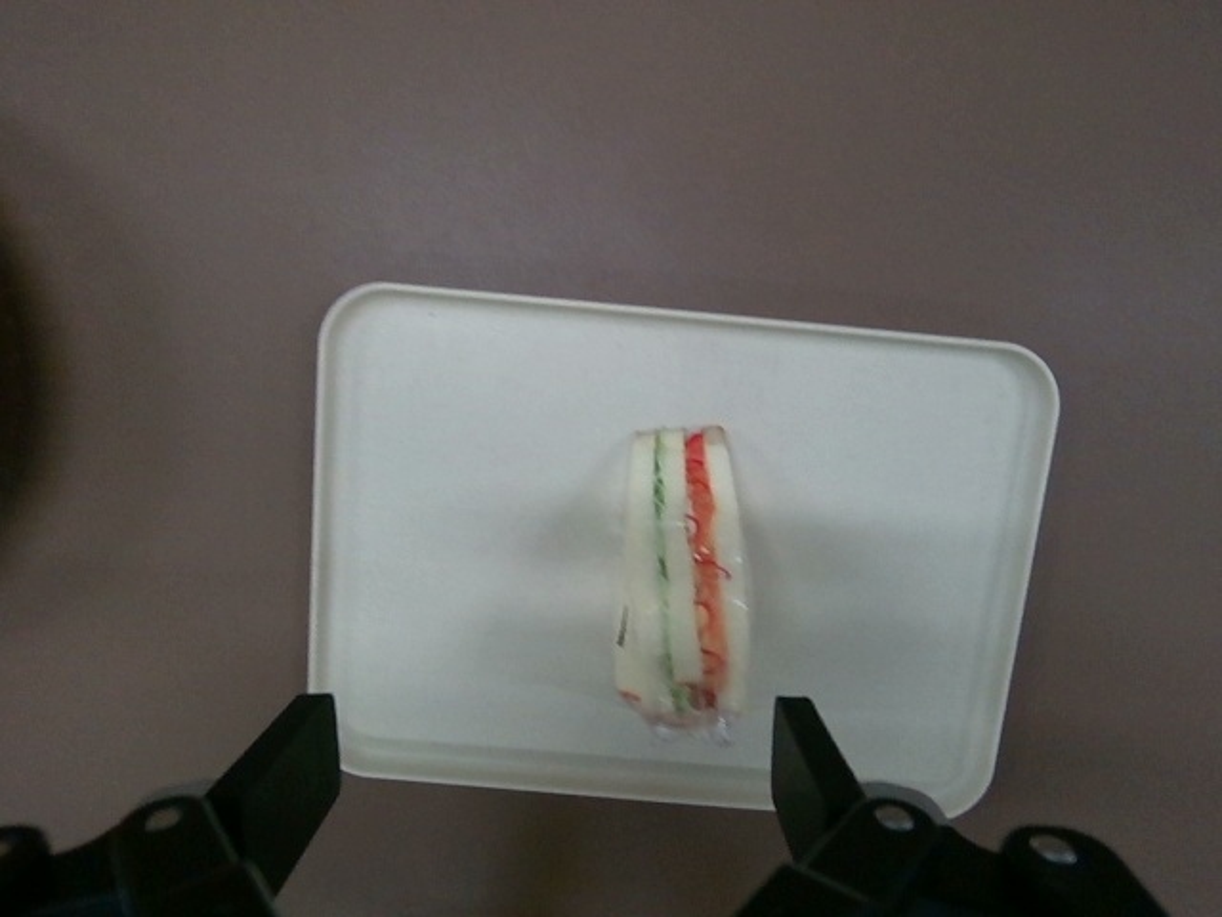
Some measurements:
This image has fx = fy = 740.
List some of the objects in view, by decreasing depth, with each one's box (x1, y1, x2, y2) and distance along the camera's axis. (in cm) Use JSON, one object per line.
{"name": "white tray", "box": [309, 285, 1058, 814], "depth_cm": 39.1}
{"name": "wrapped sandwich", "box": [615, 426, 750, 741], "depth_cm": 31.2}

